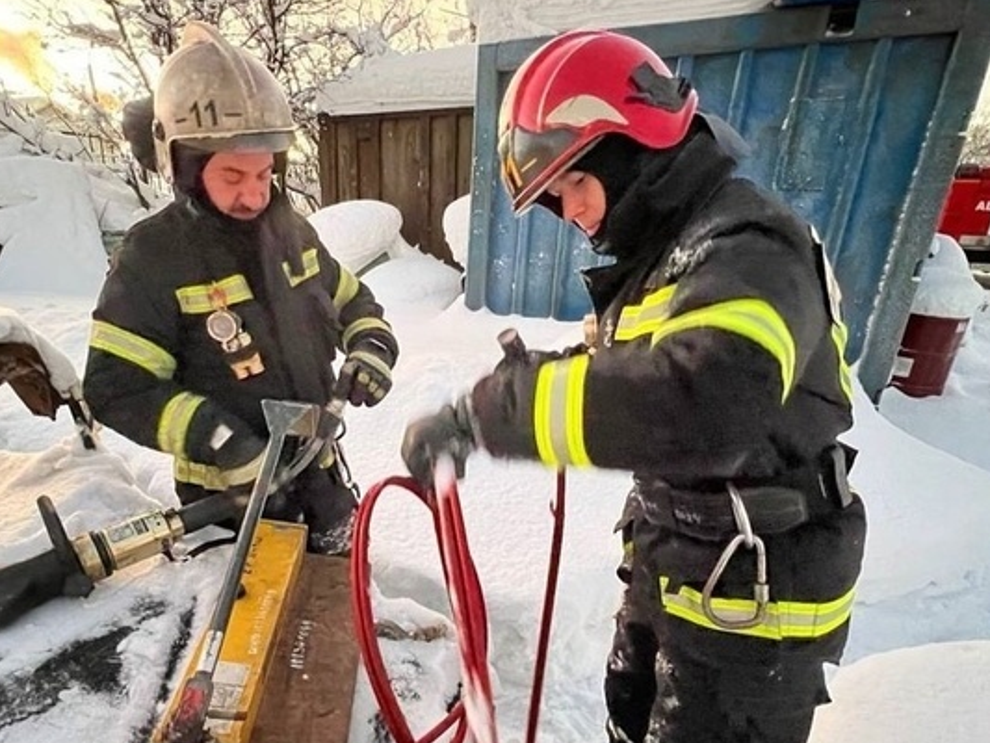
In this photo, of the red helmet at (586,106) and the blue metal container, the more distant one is the blue metal container.
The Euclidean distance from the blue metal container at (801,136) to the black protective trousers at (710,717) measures 3036 millimeters.
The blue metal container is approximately 2302 millimeters in width.
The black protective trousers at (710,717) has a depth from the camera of 1182 millimeters.
